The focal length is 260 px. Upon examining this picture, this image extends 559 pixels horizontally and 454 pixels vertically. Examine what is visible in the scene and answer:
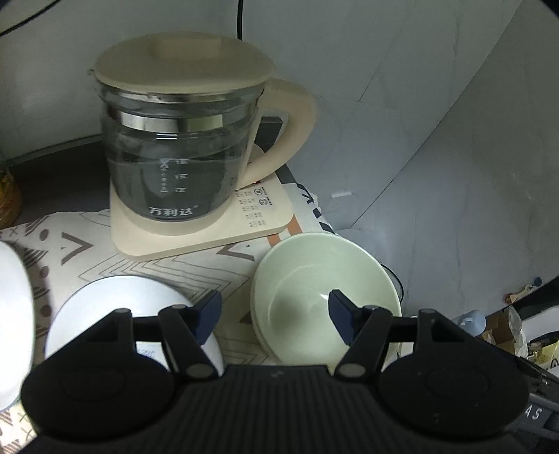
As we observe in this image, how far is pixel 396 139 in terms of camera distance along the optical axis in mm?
632

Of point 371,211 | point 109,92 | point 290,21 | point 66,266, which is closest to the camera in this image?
point 109,92

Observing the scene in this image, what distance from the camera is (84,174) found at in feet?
0.908

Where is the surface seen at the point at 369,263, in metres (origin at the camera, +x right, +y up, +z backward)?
(0.099, -0.034, -0.263)

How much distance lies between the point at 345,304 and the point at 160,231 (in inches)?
8.13

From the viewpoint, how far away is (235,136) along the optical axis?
201 mm

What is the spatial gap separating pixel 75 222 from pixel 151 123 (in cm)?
19.1

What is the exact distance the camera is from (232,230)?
0.955 ft

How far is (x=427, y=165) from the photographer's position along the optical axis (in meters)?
0.720

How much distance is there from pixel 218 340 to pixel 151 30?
351 millimetres

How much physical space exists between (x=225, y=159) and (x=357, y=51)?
32.4cm

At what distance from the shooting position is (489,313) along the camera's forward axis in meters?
0.583

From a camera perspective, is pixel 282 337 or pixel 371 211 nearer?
pixel 282 337

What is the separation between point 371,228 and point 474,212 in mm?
452

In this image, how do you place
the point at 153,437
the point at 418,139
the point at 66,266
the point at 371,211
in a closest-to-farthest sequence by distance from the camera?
the point at 153,437 < the point at 66,266 < the point at 418,139 < the point at 371,211

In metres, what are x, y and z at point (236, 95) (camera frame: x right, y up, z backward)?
(-0.028, 0.096, -0.163)

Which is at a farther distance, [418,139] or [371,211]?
[371,211]

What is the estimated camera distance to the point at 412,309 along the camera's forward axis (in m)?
0.876

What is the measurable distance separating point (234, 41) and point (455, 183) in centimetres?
74.1

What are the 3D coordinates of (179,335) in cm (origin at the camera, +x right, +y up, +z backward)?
(-3.1, -3.3, -7.5)

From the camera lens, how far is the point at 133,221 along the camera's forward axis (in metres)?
0.251

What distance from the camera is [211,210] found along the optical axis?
25.7cm

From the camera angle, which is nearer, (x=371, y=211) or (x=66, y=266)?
(x=66, y=266)
